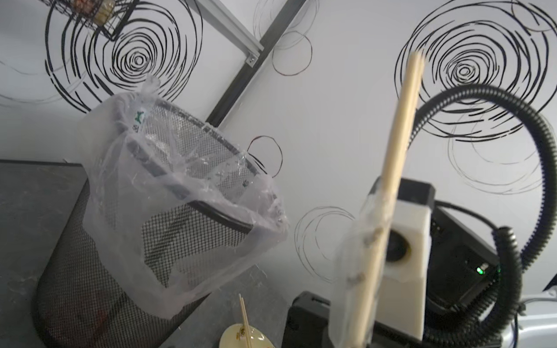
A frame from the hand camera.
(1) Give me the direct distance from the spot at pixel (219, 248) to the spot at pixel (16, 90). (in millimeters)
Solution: That's roughly 465 mm.
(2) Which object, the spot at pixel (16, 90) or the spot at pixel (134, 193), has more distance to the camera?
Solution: The spot at pixel (16, 90), I'd say.
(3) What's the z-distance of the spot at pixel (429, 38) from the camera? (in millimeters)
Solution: The depth is 721 mm.
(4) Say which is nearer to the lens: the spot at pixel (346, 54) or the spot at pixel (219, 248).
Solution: The spot at pixel (219, 248).
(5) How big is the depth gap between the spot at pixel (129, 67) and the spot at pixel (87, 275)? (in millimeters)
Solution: Looks like 300 mm.
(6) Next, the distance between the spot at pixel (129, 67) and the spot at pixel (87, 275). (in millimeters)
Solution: It's about 440 mm.
